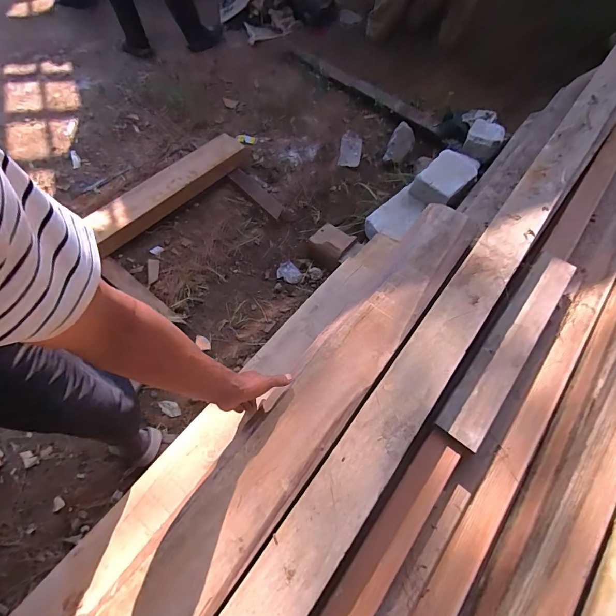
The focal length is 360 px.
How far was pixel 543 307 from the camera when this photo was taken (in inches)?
32.50

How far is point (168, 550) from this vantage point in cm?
54.9

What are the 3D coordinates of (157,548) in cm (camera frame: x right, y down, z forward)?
(-23.2, 37.2, 55.1)

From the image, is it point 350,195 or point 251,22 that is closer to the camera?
point 350,195

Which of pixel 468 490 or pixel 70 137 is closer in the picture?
pixel 468 490

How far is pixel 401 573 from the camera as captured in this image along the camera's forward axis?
63.1cm

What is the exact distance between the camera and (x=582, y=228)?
99.7 cm

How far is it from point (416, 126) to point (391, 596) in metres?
1.736

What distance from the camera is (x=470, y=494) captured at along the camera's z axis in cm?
69.4

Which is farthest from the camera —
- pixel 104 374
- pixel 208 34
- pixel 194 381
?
pixel 208 34

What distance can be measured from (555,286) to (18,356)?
105.2cm

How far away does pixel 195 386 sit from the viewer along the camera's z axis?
51.8cm

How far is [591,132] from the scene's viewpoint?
93.1 centimetres

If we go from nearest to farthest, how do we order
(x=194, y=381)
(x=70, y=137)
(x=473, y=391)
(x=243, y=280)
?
(x=194, y=381)
(x=473, y=391)
(x=243, y=280)
(x=70, y=137)

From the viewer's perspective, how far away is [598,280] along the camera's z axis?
94.8 centimetres

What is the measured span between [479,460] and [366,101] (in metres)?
1.640

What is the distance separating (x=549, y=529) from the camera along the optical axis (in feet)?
1.844

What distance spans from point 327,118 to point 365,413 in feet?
5.010

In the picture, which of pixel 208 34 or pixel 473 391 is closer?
pixel 473 391

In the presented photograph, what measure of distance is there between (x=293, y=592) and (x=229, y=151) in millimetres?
1432

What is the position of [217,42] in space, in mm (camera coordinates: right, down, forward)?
(-512, -1494, 2012)

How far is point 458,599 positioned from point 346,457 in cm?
32.3

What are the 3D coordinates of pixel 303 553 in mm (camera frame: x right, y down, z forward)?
(-7, 364, 531)
